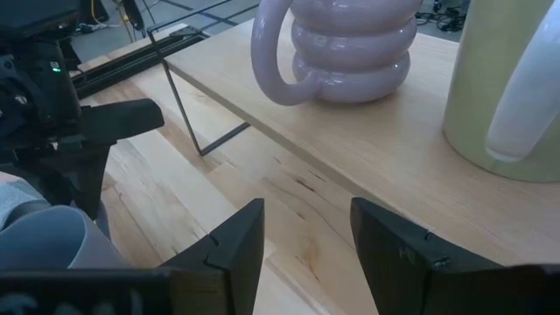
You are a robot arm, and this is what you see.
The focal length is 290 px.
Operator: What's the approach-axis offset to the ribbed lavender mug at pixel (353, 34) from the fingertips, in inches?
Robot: about 3.9in
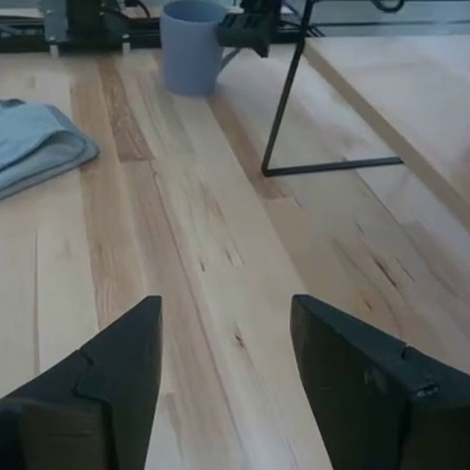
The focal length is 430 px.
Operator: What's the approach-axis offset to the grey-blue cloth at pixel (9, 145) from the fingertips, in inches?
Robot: about 13.8in
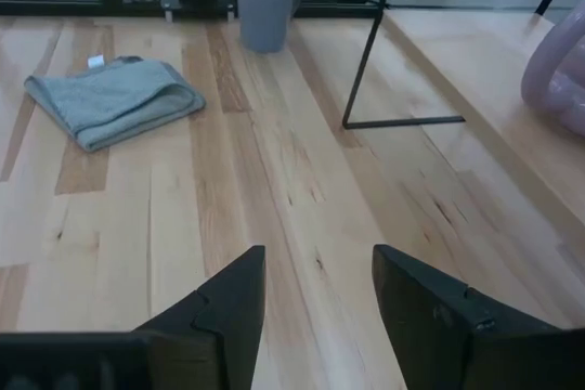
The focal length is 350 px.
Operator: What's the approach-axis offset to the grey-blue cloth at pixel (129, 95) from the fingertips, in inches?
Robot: about 13.7in
